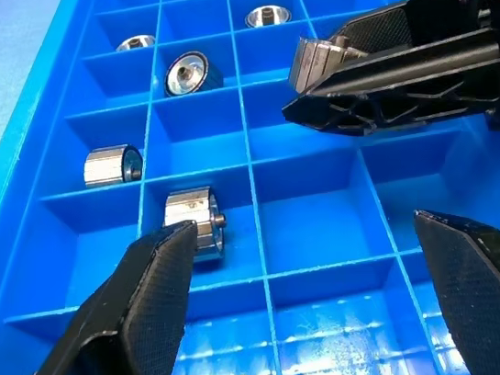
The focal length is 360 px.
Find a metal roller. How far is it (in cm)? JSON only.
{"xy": [318, 56], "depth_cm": 15.0}
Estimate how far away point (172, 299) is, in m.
0.08
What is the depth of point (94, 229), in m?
0.18
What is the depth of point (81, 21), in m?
0.23
